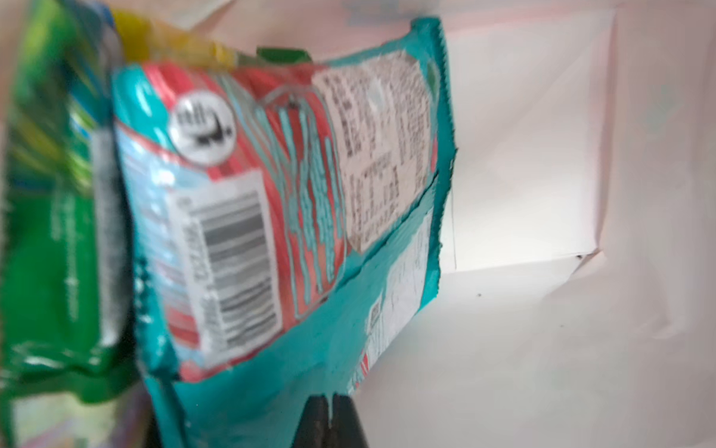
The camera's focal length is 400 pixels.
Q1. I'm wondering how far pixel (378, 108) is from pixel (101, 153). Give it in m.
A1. 0.076 m

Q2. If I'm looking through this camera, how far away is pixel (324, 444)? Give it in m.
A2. That's 0.080 m.

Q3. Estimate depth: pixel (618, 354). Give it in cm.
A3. 19.4 cm, roughly.

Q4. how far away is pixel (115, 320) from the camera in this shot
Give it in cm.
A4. It's roughly 7.0 cm from the lens.

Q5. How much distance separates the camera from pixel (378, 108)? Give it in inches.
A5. Estimated at 4.6 in.

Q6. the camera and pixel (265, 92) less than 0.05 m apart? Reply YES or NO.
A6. NO.

